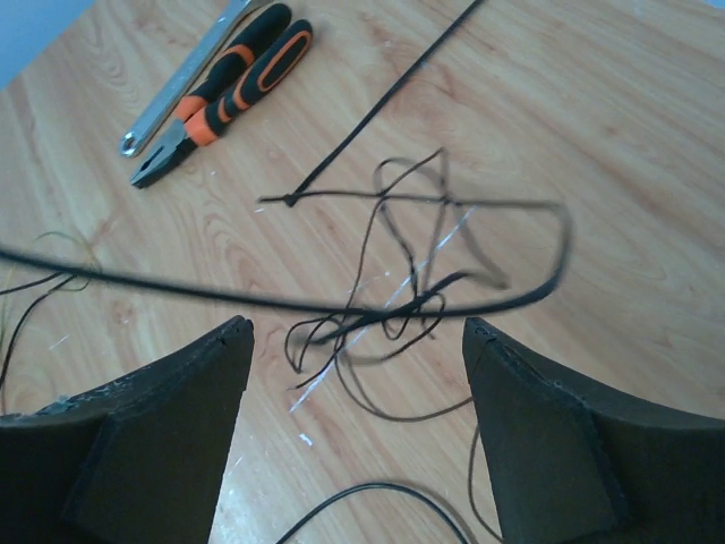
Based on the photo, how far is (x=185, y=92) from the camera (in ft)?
1.33

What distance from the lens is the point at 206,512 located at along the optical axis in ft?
0.35

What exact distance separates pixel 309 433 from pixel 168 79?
36.1cm

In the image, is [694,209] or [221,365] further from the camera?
[694,209]

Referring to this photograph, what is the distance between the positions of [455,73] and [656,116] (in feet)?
0.42

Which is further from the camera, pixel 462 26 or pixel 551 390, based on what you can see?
pixel 462 26

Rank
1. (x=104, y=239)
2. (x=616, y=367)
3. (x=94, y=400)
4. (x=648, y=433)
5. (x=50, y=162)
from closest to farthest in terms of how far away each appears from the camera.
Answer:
(x=648, y=433)
(x=94, y=400)
(x=616, y=367)
(x=104, y=239)
(x=50, y=162)

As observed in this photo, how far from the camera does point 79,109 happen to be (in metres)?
0.46

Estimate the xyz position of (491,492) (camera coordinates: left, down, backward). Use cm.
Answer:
(-6.5, 11.1, -21.7)

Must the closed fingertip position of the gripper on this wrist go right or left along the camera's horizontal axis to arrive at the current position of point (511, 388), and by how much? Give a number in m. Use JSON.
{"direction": "right", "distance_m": 0.042}

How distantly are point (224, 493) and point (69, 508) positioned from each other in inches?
9.11

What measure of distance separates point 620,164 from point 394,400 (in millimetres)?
185

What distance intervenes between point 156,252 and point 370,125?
0.20 m

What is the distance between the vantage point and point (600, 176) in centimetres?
25.0

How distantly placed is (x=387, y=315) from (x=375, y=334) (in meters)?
0.01

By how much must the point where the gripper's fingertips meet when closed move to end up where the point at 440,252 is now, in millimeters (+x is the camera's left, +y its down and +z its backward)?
(-56, -30, -119)

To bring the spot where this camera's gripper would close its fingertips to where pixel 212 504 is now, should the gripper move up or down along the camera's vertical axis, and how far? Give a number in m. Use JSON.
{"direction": "down", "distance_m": 0.040}

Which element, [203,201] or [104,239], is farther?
[104,239]

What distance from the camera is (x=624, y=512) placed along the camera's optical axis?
6.3 cm

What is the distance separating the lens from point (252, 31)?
37.0cm

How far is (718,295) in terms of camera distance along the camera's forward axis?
0.694 ft

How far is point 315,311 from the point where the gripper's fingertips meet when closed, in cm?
13.8

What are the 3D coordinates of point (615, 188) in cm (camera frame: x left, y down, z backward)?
(-14.4, -4.5, -24.5)

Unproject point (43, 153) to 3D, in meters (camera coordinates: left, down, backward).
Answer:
(0.331, -0.121, -0.458)

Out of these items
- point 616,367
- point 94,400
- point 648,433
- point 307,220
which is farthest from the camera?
point 307,220

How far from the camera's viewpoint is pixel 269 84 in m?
0.36

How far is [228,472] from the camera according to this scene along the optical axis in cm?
26.8
